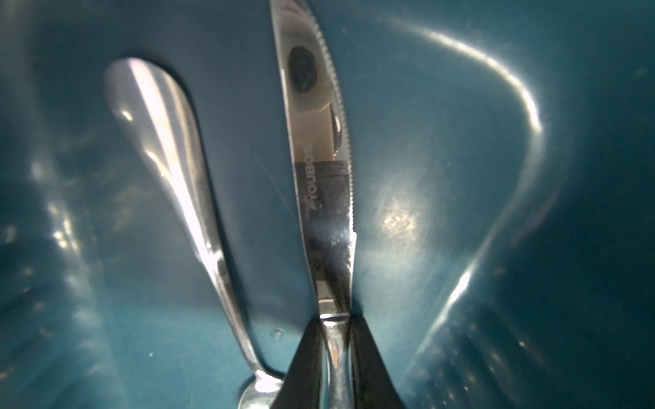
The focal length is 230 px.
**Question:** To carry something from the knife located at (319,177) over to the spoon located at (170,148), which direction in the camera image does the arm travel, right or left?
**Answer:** Left

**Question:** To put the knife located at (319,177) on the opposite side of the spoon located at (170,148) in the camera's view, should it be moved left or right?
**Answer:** Left

